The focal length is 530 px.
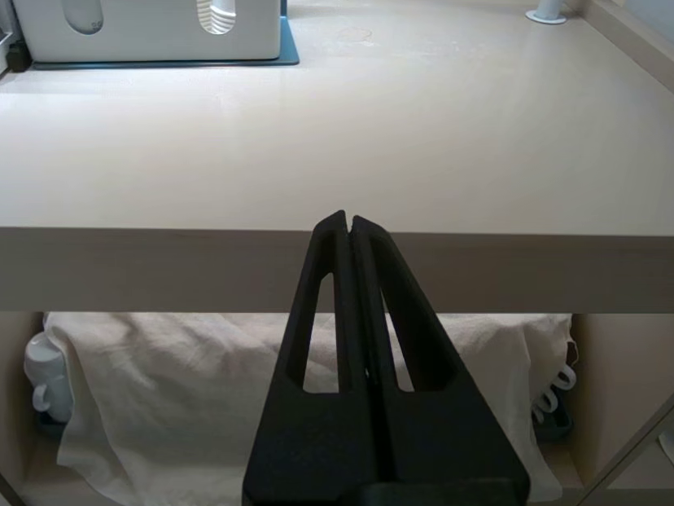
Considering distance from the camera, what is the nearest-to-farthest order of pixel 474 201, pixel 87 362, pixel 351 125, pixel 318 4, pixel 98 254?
pixel 98 254
pixel 474 201
pixel 351 125
pixel 87 362
pixel 318 4

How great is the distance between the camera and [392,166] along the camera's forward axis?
47.1 centimetres

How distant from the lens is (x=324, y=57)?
0.637 meters

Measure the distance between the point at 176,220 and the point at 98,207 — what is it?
6.3 cm

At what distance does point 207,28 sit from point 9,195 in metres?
0.296

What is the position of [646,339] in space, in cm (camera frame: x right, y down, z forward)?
(37.3, 10.5, 66.3)

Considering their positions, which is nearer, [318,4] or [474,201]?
[474,201]

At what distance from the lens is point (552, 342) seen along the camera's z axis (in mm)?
746

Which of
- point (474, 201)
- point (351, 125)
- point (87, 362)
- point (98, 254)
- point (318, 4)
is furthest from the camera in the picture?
point (318, 4)

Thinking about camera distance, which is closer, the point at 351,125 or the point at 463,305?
the point at 463,305

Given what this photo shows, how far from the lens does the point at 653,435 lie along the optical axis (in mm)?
689

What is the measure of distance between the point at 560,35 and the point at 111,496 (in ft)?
2.928

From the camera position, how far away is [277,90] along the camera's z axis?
566mm

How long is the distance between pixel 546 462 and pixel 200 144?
2.255 feet

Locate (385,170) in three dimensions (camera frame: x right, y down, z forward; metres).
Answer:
(0.041, -0.071, 0.466)

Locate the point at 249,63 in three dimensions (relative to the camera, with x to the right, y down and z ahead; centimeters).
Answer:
(-10.2, -22.0, 60.8)

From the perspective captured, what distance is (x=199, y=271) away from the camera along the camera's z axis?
41.8cm

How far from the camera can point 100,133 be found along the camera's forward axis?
0.476 m

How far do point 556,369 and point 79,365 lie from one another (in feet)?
2.153

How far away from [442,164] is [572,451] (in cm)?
57.1

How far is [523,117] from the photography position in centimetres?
55.7

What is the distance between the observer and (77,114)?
1.633ft

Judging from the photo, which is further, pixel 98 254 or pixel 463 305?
pixel 463 305
